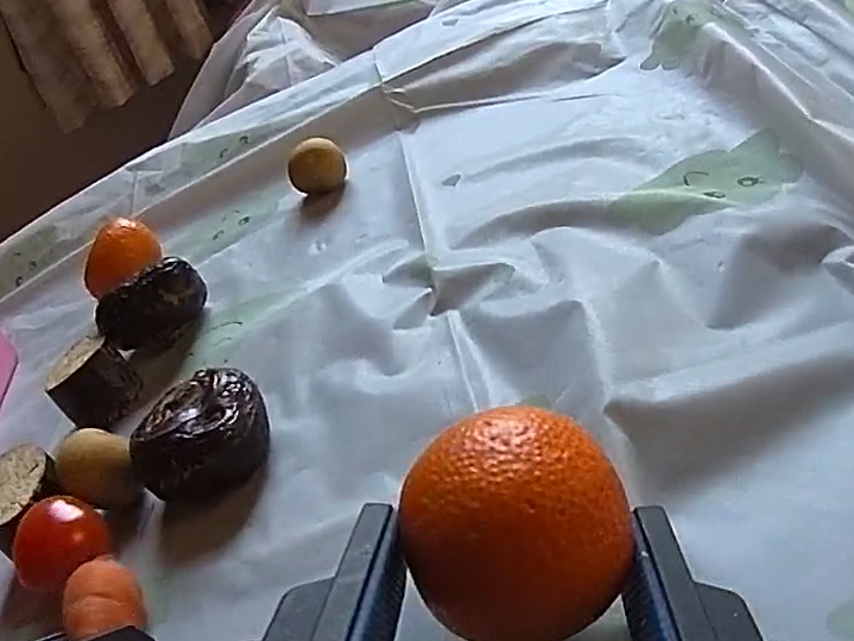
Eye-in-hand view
Operator: If the camera were focused on the dark wrinkled fruit at (202, 439), would switching to the large orange at (518, 530) mean focusing nearer?
Robot: Yes.
Operator: If the image were flipped left-to-right, on which side of the dark wrinkled fruit at (202, 439) would the large orange at (518, 530) be, right or left?
Robot: Left.
Operator: If the two vertical halves of the frame changed places, would the dark wrinkled fruit at (202, 439) be found to the right of the centre line?
Robot: Yes.
Operator: If a function returns true when its first argument is nearer the camera, does `check(the dark wrinkled fruit at (202, 439), the large orange at (518, 530))` return true?
Robot: No.
